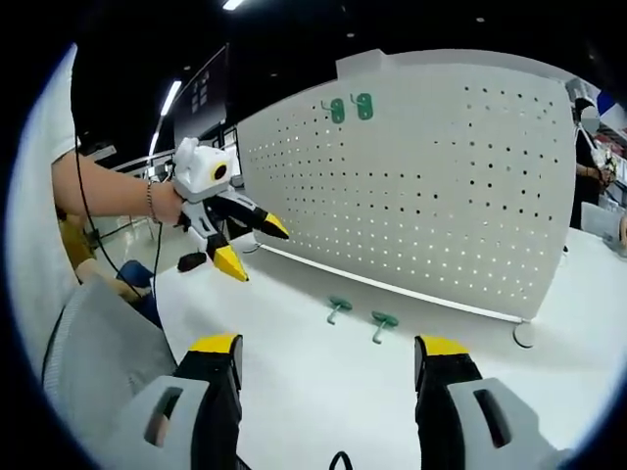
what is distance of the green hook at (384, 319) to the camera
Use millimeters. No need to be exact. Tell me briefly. It's 284 mm away.
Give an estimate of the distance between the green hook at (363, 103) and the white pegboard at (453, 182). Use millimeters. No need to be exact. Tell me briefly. Roughly 177 mm in a straight line.
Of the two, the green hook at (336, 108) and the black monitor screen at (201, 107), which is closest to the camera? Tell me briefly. The green hook is closer.
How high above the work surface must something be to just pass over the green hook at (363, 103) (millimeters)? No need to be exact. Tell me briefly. Its top is 333 mm up.
